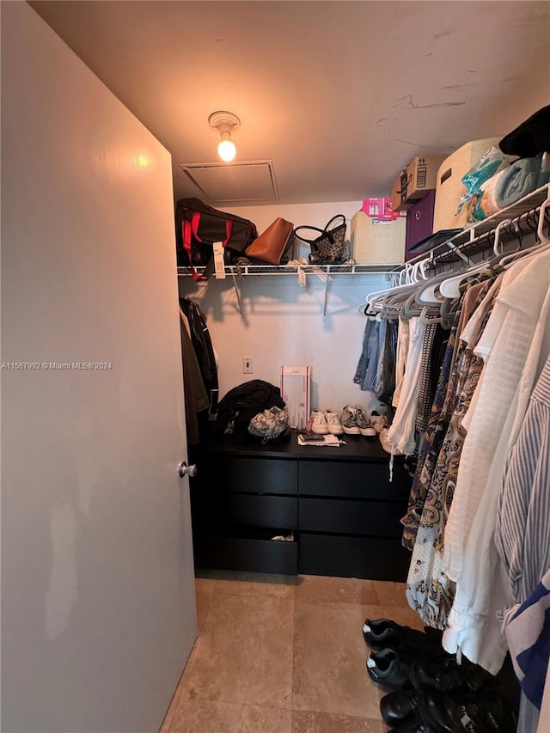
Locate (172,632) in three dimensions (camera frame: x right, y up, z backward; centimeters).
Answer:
(-40, -104, -117)

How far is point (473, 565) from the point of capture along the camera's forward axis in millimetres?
678

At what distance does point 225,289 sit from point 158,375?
4.23 ft

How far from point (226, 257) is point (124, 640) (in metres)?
1.83

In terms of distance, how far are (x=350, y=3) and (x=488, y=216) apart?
73 cm

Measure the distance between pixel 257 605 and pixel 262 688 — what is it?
374 mm

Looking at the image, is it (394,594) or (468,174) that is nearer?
(468,174)

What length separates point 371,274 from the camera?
2.08 meters

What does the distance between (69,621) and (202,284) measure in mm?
1923

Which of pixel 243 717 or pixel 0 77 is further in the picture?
pixel 243 717

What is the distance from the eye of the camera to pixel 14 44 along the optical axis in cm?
53

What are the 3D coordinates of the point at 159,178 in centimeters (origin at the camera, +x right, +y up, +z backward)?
(-39, 63, -101)

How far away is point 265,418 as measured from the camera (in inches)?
72.9

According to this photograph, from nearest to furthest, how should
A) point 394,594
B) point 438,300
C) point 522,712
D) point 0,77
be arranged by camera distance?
1. point 0,77
2. point 522,712
3. point 438,300
4. point 394,594

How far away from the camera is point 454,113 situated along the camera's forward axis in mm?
1164

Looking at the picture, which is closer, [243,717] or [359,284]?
[243,717]

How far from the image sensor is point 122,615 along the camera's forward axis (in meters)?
0.86

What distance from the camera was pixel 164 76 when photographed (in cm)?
101

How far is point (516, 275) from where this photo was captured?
68 centimetres

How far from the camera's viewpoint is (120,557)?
85 centimetres

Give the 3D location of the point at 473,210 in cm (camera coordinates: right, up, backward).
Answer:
(74, 58, -112)

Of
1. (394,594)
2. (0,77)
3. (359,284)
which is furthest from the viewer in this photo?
(359,284)

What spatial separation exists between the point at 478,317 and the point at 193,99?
1242mm
